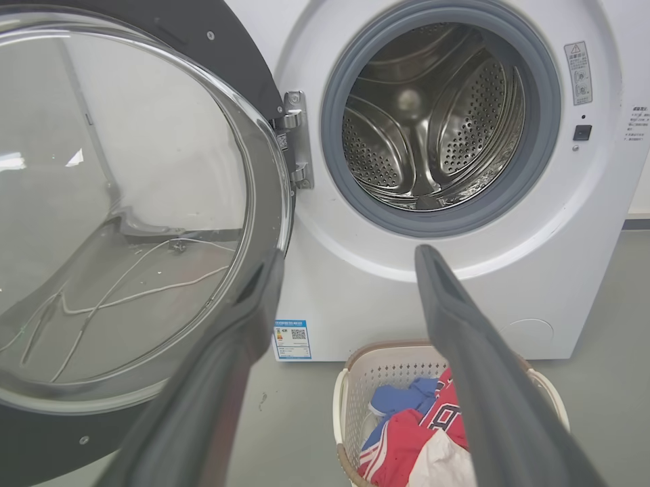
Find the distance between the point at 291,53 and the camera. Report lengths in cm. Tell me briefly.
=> Along the camera's viewing axis, the point at 291,53 is 44.2 cm out.
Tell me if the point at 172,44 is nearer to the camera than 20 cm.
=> No.
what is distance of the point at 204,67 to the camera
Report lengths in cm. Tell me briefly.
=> Looking through the camera, the point at 204,67 is about 31.5 cm away.
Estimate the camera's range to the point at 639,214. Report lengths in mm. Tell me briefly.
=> In this image, the depth of the point at 639,214 is roughly 1038 mm.
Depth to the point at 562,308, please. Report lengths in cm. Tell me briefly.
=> The range from the camera to the point at 562,308 is 56.8 cm.
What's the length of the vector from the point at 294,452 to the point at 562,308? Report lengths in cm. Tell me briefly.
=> The 3D distance between the point at 294,452 and the point at 562,308 comes to 54.6 cm.
